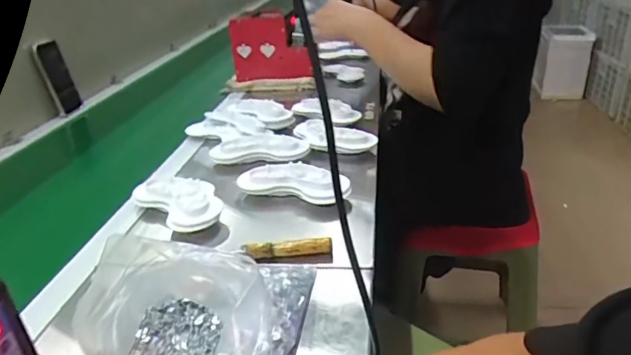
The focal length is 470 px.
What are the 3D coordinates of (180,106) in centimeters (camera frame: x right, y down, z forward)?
(-45.7, -23.9, 162.2)

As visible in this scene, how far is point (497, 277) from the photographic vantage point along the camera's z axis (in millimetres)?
1427

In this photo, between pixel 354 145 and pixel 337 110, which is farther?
pixel 337 110

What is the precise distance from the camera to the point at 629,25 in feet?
7.57

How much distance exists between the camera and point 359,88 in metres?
1.10

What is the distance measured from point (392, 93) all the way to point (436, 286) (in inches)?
26.93

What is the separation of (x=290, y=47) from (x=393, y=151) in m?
0.36

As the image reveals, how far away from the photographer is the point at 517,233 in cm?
99.1

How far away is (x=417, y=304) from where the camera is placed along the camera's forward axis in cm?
145.5

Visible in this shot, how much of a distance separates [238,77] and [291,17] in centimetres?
19.6

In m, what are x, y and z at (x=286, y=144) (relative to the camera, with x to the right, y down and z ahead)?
(-0.045, -0.051, 0.733)

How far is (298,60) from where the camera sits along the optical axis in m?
1.09

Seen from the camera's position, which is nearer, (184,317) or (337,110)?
(184,317)

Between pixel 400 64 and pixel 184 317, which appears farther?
pixel 400 64

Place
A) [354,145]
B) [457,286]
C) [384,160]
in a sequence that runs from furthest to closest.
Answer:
[457,286]
[384,160]
[354,145]

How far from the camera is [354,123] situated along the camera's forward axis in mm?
820

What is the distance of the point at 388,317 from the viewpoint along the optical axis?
2.470 ft

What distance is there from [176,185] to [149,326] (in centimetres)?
25.6

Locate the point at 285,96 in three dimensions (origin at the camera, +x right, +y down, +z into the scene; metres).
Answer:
(-0.069, -0.190, 1.116)

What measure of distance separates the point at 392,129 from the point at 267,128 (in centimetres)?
34.8

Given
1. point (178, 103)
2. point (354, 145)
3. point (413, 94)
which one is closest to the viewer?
point (354, 145)

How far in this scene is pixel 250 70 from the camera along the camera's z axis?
113.7 cm

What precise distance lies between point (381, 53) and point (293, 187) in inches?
13.50
